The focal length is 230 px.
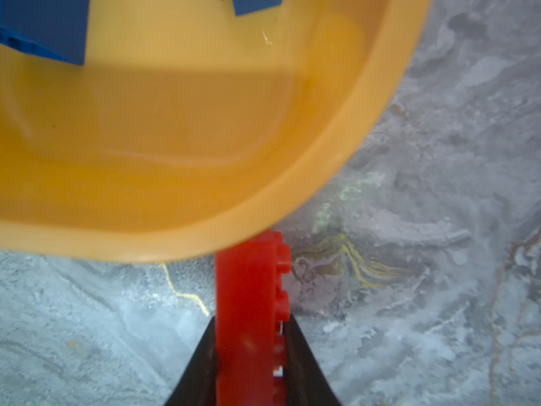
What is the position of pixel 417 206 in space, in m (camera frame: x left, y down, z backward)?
(-0.063, 0.001, -0.105)

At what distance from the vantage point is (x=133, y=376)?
12.0cm

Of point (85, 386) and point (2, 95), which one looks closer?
point (2, 95)

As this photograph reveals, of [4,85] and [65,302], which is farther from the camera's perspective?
[65,302]

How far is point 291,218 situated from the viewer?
0.106m

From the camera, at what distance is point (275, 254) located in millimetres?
73

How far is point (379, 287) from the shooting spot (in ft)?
0.364

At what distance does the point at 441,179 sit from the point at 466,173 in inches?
0.40

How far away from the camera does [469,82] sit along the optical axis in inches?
3.82

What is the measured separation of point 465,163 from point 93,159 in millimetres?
160

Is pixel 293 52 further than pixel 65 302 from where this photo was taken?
No

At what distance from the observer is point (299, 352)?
2.92 inches

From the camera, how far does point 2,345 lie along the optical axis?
0.119 m

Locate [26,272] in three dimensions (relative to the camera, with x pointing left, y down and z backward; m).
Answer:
(0.130, 0.035, -0.112)

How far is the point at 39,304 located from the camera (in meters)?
0.115

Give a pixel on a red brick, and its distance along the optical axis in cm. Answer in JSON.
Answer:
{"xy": [248, 298], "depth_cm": 7.3}

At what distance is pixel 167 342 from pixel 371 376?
104mm

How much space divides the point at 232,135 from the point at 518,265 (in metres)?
0.135
